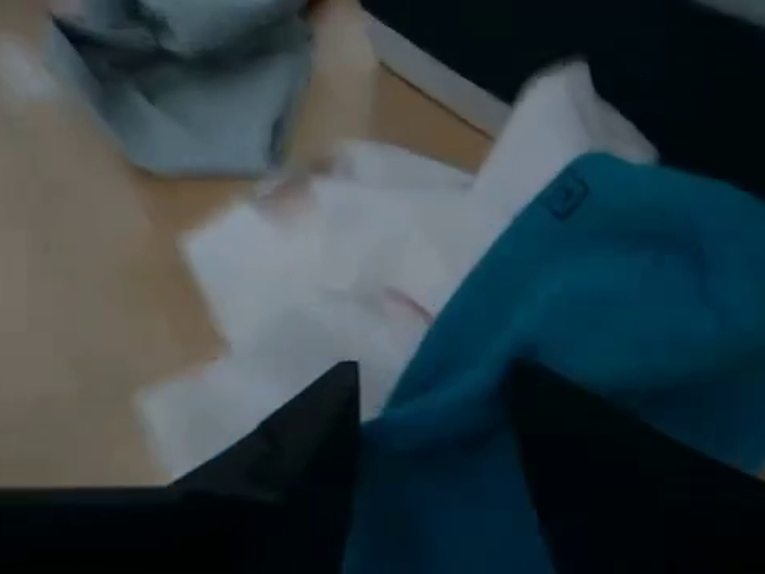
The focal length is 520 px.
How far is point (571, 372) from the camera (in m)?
0.097
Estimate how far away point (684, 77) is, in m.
0.122
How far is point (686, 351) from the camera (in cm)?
9.2
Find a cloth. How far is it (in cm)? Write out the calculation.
Pixel: (187, 69)
Edges: (74, 87), (303, 87)
Size in the image = 303 - 74 = 229 px
Physical size ≈ 10.1 cm
Depth = focal length × physical size / size in the image = 520 × 10.1 / 229 = 22.9 cm
